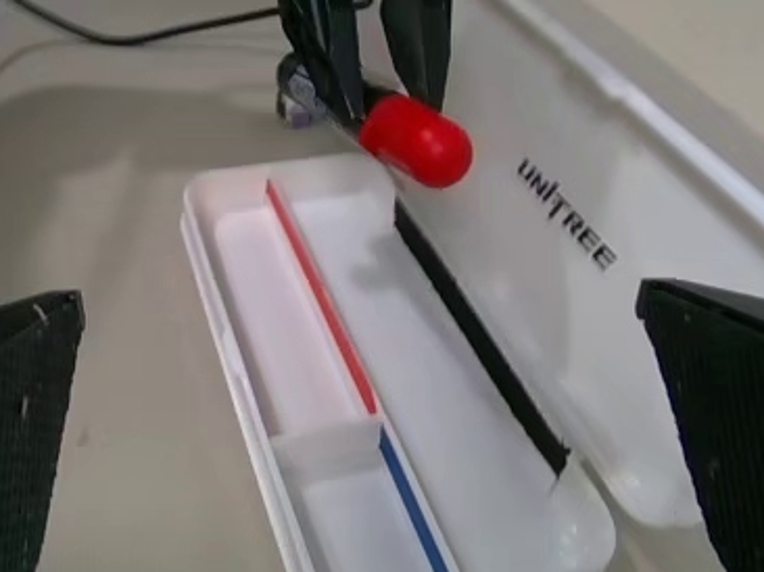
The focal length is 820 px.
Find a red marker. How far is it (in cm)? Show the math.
Position in the image: (403, 132)
Edge pixels: (369, 112), (469, 170)
Span in pixels = sqrt((469 - 369)**2 + (170 - 112)**2) = 116 px
Physical span ~ 3.1 cm
Distance from the camera = focal length * physical span / span in pixels = 820 * 3.1 / 116 = 21.9 cm
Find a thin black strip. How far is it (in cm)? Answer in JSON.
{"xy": [497, 366], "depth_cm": 27.9}
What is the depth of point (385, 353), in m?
0.288
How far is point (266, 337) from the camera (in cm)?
29.4
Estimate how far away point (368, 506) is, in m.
0.238
